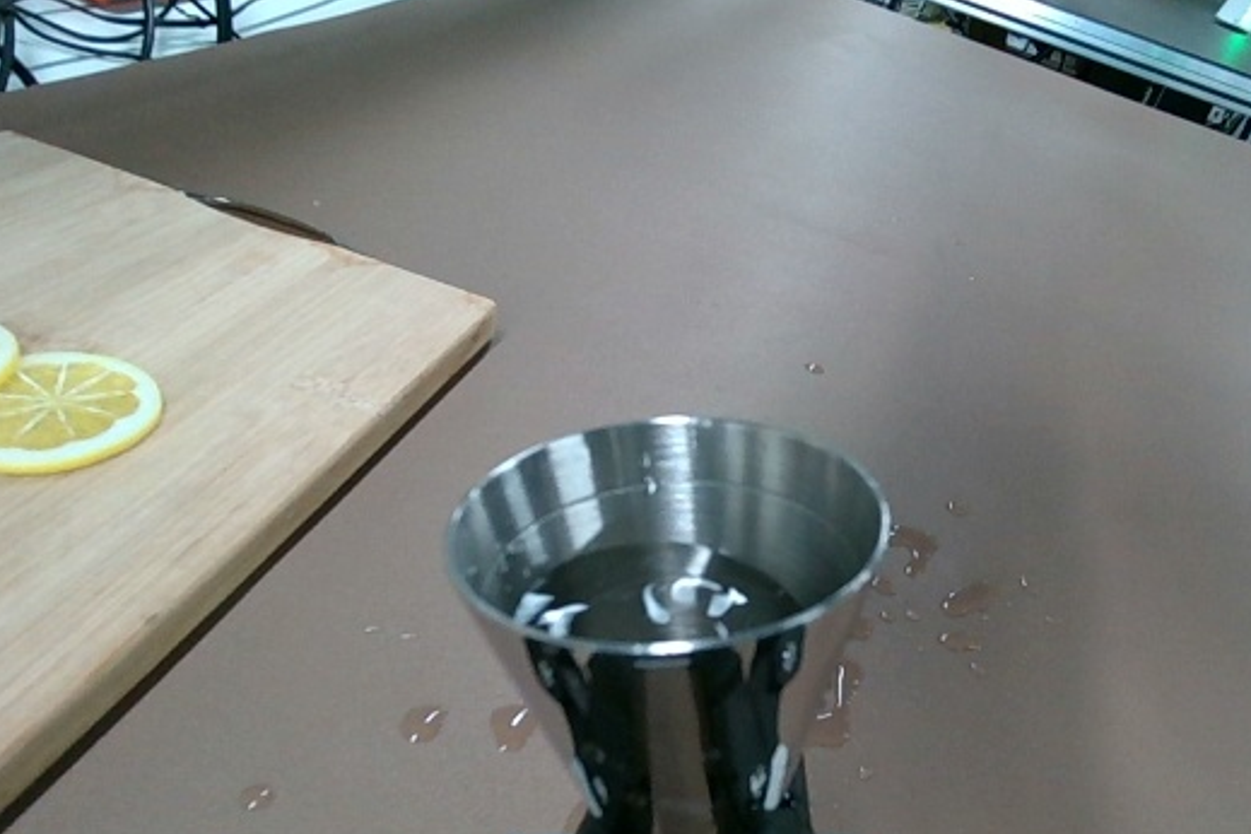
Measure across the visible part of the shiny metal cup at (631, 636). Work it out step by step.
Actual span ≈ 4.2 cm
Edges: (450, 564), (815, 710)
Span in pixels = √((815 - 450)² + (710 - 564)²) = 393 px
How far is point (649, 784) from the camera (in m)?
0.10
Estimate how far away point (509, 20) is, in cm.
79.3
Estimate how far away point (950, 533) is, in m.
0.40
